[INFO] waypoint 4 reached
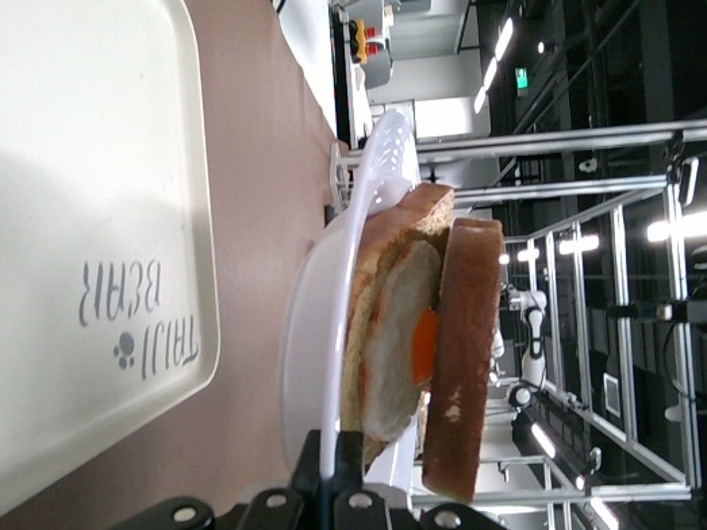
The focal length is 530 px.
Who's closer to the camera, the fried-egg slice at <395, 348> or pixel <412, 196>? The fried-egg slice at <395, 348>.
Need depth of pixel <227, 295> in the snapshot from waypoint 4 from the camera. Maybe 44.6 cm.
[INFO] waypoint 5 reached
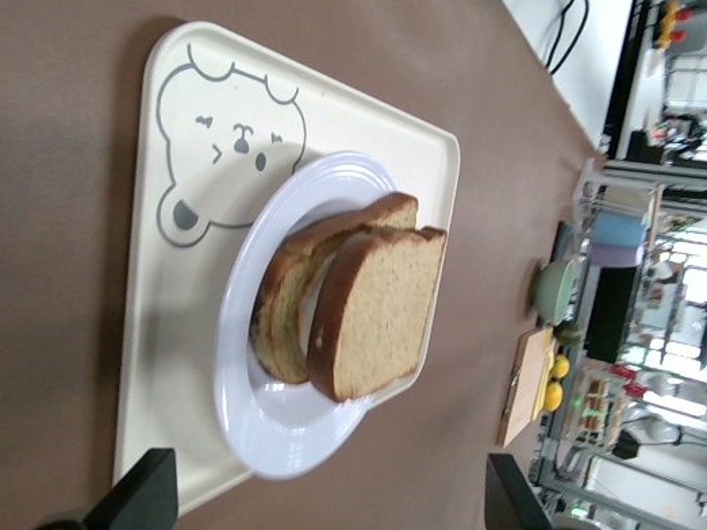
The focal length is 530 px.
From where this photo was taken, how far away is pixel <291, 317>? That's 33.3 cm.
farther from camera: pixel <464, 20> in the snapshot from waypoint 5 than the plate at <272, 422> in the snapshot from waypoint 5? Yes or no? yes
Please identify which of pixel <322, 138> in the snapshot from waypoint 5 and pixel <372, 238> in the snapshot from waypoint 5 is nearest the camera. pixel <372, 238> in the snapshot from waypoint 5
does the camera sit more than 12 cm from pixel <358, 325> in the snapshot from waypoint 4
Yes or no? yes
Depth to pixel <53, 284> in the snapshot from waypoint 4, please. Pixel <53, 284> in the snapshot from waypoint 4 sits about 22.5 cm away.
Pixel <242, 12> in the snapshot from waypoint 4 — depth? About 55.4 cm from the camera.
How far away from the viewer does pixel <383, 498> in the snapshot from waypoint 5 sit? Roughly 59.1 cm.
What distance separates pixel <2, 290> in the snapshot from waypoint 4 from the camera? That's 19.6 cm.
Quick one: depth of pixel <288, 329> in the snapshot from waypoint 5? That's 33.3 cm.
